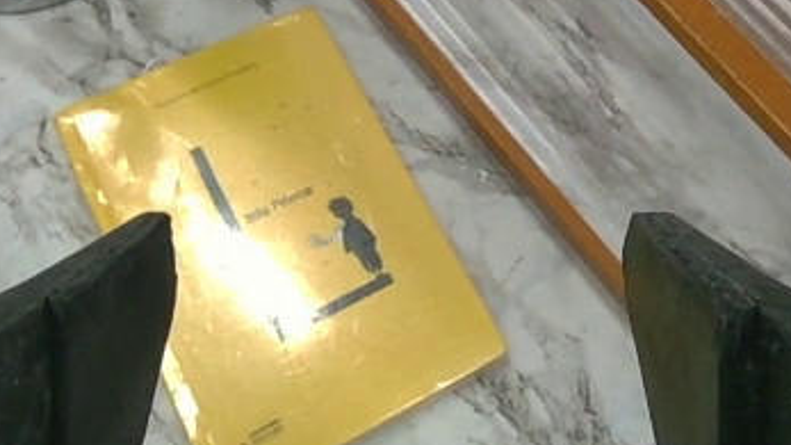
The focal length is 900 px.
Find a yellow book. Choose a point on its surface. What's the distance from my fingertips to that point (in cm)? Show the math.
Where the fingertips would meet: at (400, 229), depth ≈ 14.9 cm
Yellow book: at (329, 309), depth ≈ 42.9 cm
Forward = object depth − fingertip depth = 42.9 − 14.9 = 28.0 cm
Right of the fingertips ≈ -4.7 cm
Down from the fingertips ≈ 7.3 cm
Distance = √(forward² + right² + down²) = √(28.0² + (-4.7)² + 7.3²) = 29.3 cm
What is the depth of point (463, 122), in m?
0.491
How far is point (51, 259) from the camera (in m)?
0.443
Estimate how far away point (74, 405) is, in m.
0.105
